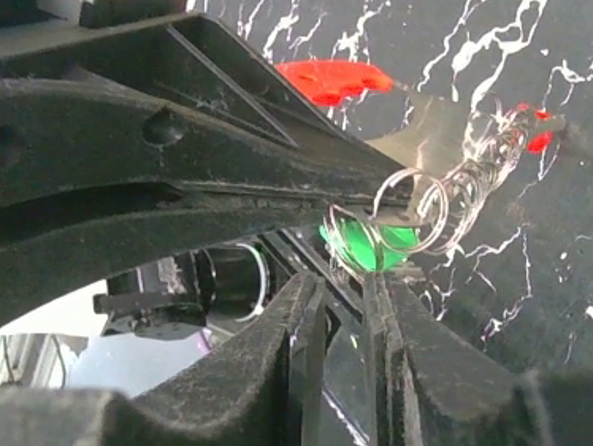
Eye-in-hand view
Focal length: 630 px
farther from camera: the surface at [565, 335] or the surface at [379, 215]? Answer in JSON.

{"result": "surface at [565, 335]"}

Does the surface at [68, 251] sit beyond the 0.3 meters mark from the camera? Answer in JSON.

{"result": false}

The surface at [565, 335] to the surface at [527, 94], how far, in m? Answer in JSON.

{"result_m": 0.141}

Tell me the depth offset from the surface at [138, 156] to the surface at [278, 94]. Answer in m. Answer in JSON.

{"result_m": 0.054}

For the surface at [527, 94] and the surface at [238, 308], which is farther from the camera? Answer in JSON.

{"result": "surface at [238, 308]"}

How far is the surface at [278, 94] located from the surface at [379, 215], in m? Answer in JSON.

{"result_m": 0.047}

